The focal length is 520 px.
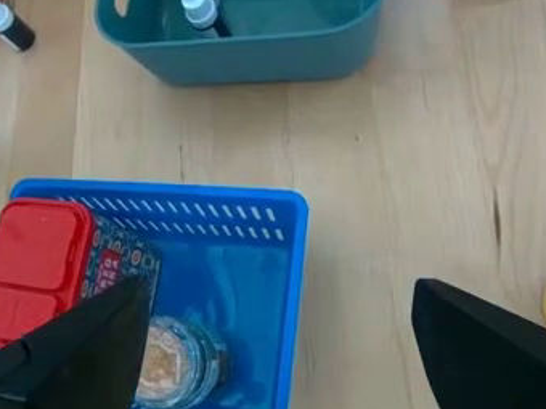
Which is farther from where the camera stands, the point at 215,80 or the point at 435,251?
the point at 215,80

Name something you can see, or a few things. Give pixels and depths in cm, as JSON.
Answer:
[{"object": "blue basket", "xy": [243, 260], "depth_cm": 28.0}]

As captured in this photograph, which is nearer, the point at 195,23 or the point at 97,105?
the point at 195,23

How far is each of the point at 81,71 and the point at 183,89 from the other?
79 millimetres

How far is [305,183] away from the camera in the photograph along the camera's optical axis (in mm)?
287

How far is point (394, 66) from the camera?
0.975ft

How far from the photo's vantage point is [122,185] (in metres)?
0.242

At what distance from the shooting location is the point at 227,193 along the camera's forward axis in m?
0.231

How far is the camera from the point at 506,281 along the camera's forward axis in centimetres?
25.3

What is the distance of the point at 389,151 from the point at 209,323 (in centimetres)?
13.2

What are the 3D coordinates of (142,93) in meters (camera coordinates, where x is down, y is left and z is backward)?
(-0.071, 0.084, -0.327)

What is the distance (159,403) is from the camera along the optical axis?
0.693ft

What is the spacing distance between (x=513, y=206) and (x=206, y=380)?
169 mm

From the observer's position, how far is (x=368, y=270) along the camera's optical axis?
0.267m

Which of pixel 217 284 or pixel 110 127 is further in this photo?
pixel 110 127

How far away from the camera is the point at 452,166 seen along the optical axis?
0.274 meters

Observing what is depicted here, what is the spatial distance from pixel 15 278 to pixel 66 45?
20.4 cm

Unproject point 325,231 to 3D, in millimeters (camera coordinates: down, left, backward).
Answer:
(14, -27, -277)
